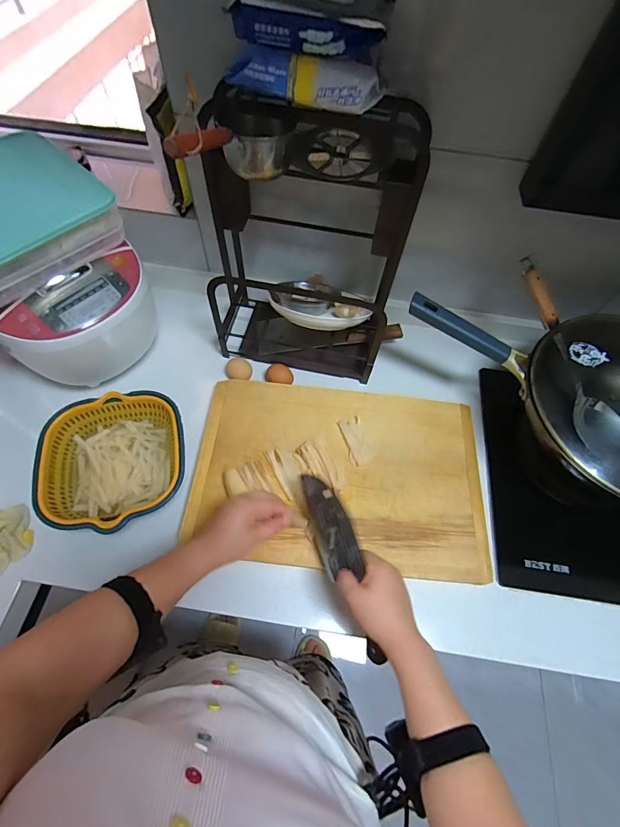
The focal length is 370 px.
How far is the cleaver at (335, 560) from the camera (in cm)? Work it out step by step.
Edges: (315, 476), (377, 665)
Physical size ~ 26.7 cm
Apparent size = sqrt((377 - 315)**2 + (665 - 476)**2) = 199 px
Depth = focal length * physical size / apparent size = 370 * 26.7 / 199 = 49.6 cm
